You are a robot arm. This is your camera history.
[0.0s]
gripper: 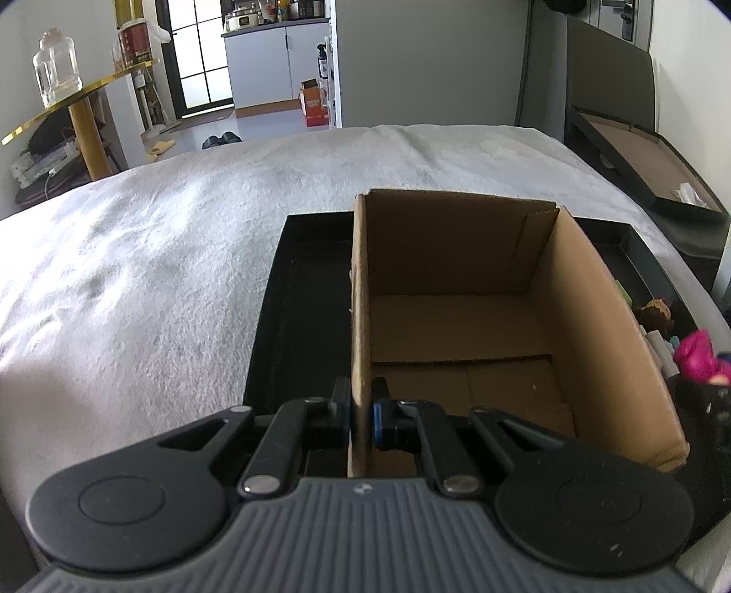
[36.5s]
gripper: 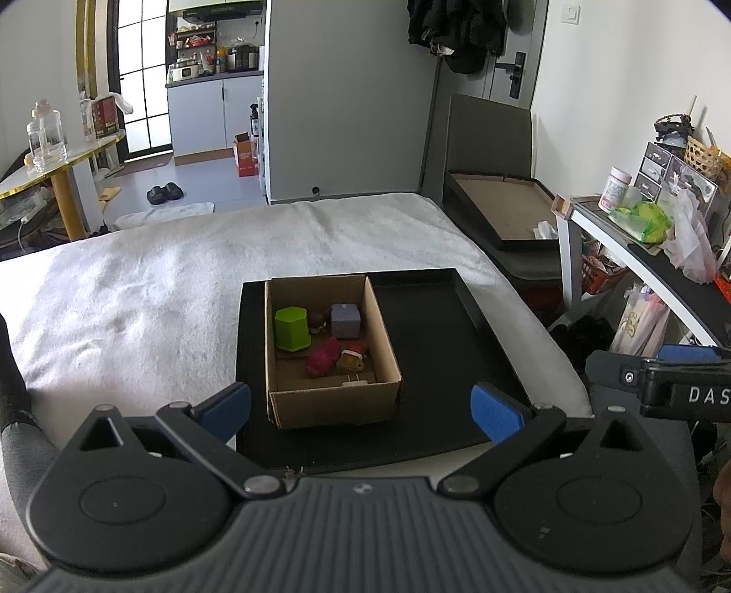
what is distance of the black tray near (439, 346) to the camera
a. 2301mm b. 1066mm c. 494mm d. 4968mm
c. 494mm
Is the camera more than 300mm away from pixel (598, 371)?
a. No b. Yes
a. No
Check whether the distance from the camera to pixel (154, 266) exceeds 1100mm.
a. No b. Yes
a. No
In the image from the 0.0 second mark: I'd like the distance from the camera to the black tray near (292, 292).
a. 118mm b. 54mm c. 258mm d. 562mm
c. 258mm
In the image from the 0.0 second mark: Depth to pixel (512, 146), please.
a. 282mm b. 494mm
b. 494mm
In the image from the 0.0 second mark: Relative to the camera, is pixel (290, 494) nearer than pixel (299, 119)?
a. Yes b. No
a. Yes
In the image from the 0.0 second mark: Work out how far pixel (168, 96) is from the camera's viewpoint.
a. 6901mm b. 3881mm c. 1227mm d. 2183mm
d. 2183mm
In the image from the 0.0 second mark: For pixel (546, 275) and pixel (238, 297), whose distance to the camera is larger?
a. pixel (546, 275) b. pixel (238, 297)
b. pixel (238, 297)
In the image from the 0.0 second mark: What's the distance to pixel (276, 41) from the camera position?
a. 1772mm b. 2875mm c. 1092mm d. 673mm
a. 1772mm
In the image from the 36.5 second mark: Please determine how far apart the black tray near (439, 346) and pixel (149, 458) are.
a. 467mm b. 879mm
a. 467mm
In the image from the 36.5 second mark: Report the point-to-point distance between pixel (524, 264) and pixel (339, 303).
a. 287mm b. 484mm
b. 484mm
